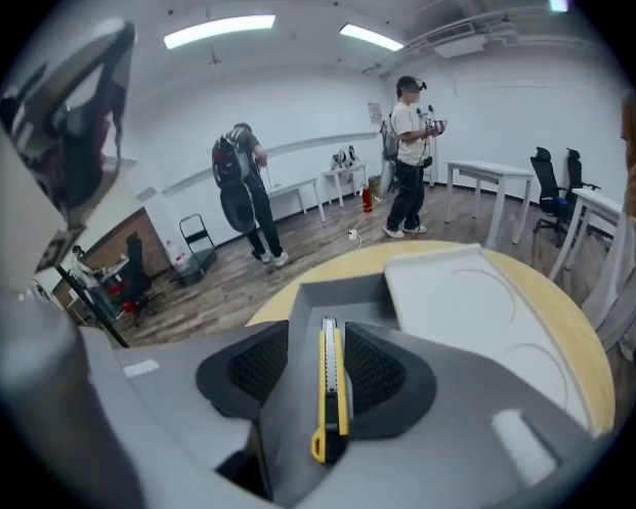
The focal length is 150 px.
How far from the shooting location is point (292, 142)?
94.63 inches

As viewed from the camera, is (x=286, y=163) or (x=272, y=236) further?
(x=286, y=163)

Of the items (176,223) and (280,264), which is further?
(176,223)

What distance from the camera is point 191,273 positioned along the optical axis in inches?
68.34

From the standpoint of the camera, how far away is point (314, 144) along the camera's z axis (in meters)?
2.586

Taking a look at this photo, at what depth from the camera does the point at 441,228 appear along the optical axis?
1.412m

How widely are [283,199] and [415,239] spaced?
93.17 inches

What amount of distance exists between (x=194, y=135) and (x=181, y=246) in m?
2.010

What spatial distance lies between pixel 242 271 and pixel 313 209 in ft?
6.351

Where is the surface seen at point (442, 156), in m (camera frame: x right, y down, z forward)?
(2.530, -1.961, 2.262)

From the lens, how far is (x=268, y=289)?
1368 mm

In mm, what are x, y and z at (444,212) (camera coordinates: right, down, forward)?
(1689, -544, 1667)

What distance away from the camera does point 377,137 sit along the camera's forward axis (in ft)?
9.536

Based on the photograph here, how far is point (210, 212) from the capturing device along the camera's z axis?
7.948 feet

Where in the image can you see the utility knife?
(330,390)

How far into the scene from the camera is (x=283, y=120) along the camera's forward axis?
2.141 metres

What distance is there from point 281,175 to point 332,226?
58.84 inches

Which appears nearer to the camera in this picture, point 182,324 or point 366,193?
point 182,324
